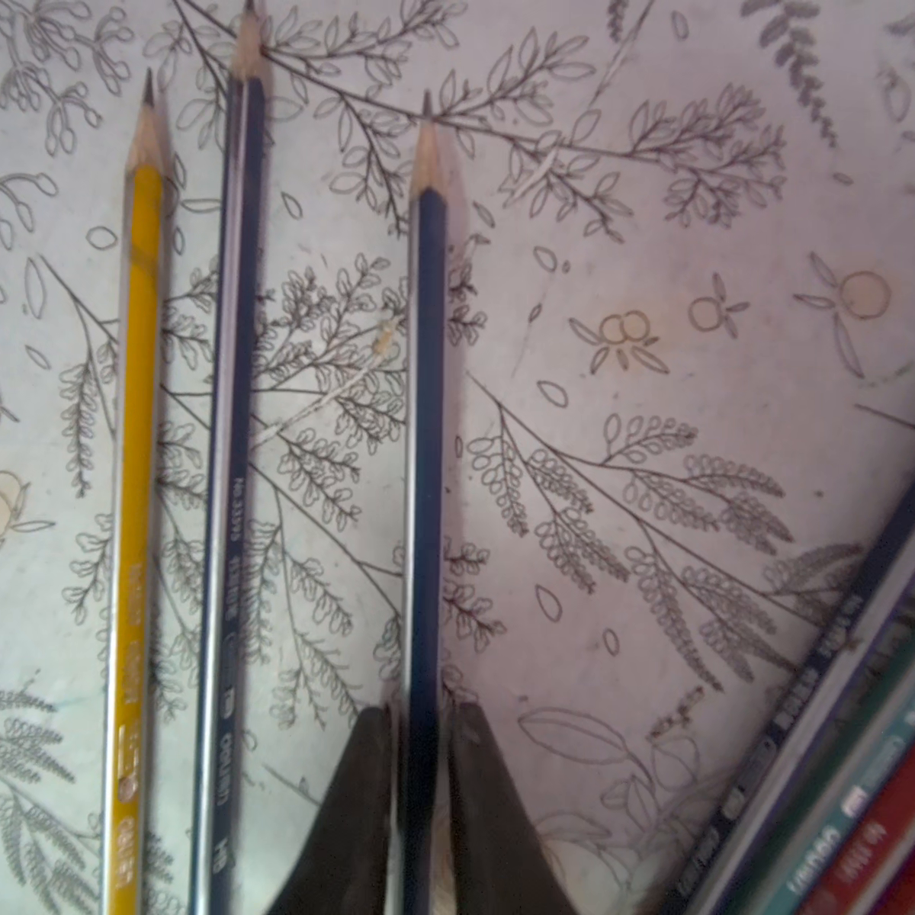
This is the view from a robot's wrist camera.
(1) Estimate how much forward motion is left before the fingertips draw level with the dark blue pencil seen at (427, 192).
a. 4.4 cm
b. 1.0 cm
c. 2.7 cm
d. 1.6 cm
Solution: a. 4.4 cm
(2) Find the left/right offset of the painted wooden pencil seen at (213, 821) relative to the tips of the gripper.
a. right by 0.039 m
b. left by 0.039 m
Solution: b. left by 0.039 m
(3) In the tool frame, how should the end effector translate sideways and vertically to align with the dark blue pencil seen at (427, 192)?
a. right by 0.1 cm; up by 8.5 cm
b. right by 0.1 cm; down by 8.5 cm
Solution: a. right by 0.1 cm; up by 8.5 cm
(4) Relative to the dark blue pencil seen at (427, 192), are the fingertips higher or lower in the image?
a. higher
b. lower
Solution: b. lower
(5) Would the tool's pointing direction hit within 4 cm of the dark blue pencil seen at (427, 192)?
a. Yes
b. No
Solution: b. No
